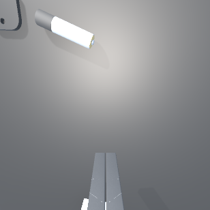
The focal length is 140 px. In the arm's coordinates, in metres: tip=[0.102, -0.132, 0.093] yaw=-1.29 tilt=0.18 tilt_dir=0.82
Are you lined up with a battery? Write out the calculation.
Battery: pixel (64, 28)
Going straight down, the gripper lands at: (108, 138)
Gap right in the picture ≈ -0.032 m
Gap up in the picture ≈ 0.095 m
Picture right, in the arm's axes = (cos(yaw), sin(yaw)) = (cos(-1.29), sin(-1.29)) = (0.277, -0.961)
Picture up, in the arm's axes = (-sin(yaw), cos(yaw)) = (0.961, 0.277)
Move = gap right × picture right + gap up × picture up = -0.032 × (0.277, -0.961) + 0.095 × (0.961, 0.277) = (0.082, 0.057) m
Goal = tip + move = (0.102, -0.132) + (0.082, 0.057) = (0.184, -0.075) m
Length of the move = √(0.082² + 0.057²) = 0.100 m
Lined up (within 0.02 m)? 0.100 ≥ 0.02, so no
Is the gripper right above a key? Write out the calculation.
Key: pixel (2, 10)
Going straight down, the gripper lands at: (108, 138)
Gap right in the picture ≈ -0.083 m
Gap up in the picture ≈ 0.109 m
Picture right, in the arm's axes = (cos(yaw), sin(yaw)) = (cos(-1.29), sin(-1.29)) = (0.277, -0.961)
Picture up, in the arm's axes = (-sin(yaw), cos(yaw)) = (0.961, 0.277)
Move = gap right × picture right + gap up × picture up = -0.083 × (0.277, -0.961) + 0.109 × (0.961, 0.277) = (0.082, 0.110) m
Goal = tip + move = (0.102, -0.132) + (0.082, 0.110) = (0.184, -0.022) m
Length of the move = √(0.082² + 0.110²) = 0.137 m
Lined up (within 0.02 m)? 0.137 ≥ 0.02, so no
